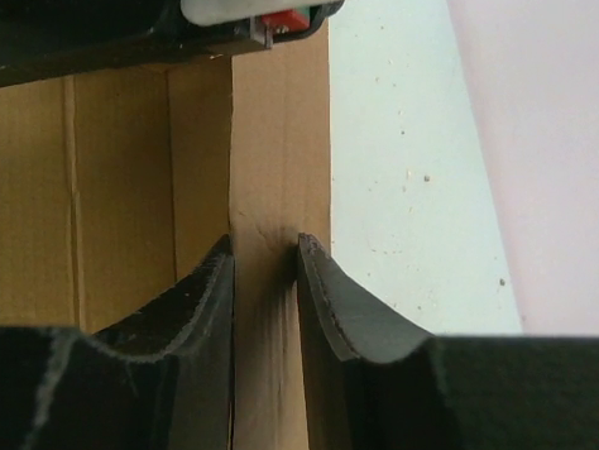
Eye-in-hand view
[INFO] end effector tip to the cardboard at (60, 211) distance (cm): 8.5
